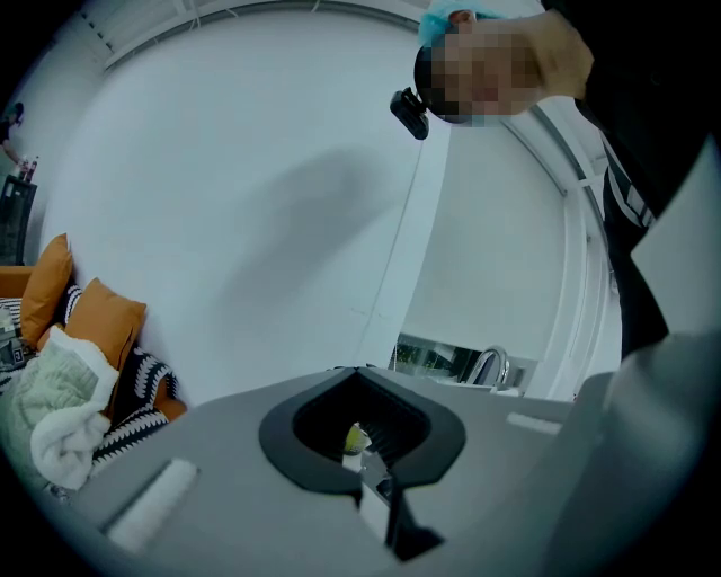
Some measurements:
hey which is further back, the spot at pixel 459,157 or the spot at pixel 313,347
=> The spot at pixel 459,157, I'd say.
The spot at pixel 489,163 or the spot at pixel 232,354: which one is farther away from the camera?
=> The spot at pixel 489,163 is the more distant one.
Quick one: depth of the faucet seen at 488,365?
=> Depth: 37.1 cm.
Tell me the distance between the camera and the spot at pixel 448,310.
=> That's 65.0 cm.
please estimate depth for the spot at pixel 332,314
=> Roughly 40.1 cm.
